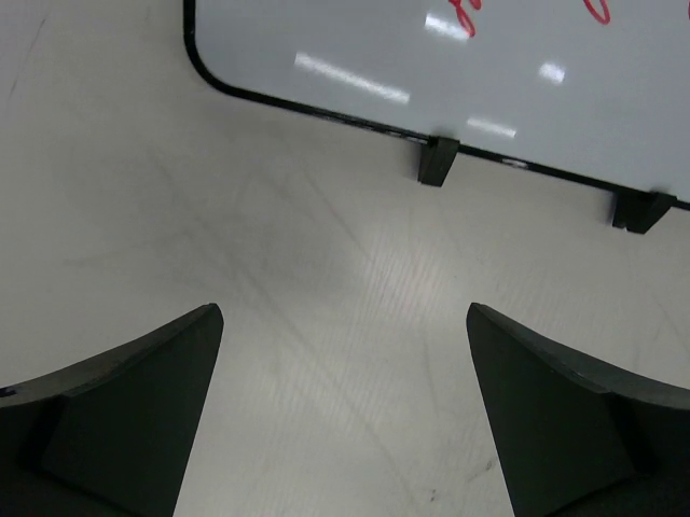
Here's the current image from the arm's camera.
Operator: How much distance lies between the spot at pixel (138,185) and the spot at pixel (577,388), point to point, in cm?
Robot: Estimated: 24.3 cm.
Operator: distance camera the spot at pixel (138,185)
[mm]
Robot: Depth: 244 mm.
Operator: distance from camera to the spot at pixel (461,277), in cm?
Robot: Its depth is about 28.7 cm.
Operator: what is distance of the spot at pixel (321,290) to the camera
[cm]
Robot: I'd say 27.3 cm.
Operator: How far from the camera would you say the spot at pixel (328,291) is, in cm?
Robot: Close to 27.4 cm.
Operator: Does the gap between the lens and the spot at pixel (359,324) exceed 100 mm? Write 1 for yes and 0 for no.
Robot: 1
